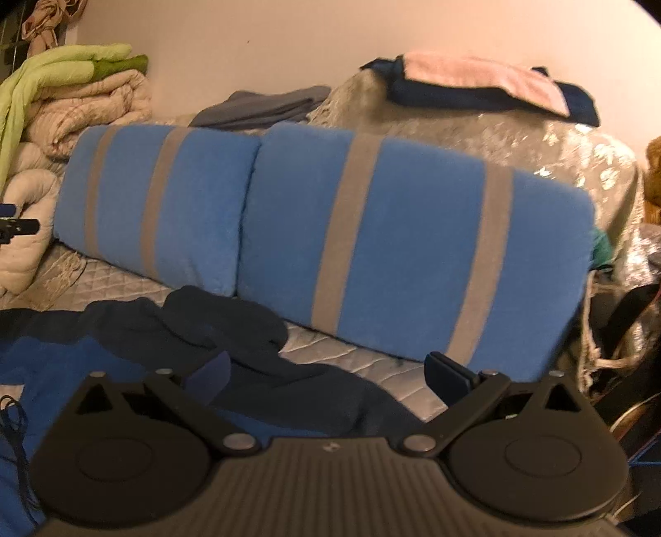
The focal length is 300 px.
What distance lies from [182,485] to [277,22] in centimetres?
88.9

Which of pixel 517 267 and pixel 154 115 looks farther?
pixel 154 115

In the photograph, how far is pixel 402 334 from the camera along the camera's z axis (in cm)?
45.4

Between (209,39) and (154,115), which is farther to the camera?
(154,115)

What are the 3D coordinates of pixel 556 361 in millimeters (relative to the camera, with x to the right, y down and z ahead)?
(383, 143, 391)

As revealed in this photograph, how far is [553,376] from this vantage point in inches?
2.86

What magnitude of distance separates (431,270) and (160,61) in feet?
3.49

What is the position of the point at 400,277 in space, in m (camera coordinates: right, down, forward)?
(0.105, 0.001, 0.433)

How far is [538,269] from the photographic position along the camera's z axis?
1.208ft

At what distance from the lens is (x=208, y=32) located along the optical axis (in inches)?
25.18

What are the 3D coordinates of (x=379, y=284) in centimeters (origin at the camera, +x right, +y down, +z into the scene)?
(7.6, 1.2, 44.5)

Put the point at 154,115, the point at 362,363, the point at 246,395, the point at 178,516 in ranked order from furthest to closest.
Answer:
the point at 154,115 → the point at 362,363 → the point at 246,395 → the point at 178,516

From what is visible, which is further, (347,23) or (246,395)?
(347,23)

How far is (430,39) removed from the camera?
0.51 metres

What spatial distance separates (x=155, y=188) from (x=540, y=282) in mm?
682

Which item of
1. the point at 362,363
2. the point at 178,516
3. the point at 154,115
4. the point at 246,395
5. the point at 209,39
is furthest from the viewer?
the point at 154,115

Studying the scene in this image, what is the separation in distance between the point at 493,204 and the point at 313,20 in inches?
24.48

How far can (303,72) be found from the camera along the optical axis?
2.072ft

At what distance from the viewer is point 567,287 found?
35.8cm

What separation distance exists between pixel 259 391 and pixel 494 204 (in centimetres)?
41.2

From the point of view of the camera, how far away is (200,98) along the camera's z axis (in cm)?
74.2

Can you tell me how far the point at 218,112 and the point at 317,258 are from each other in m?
0.44

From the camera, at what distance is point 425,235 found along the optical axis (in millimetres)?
412
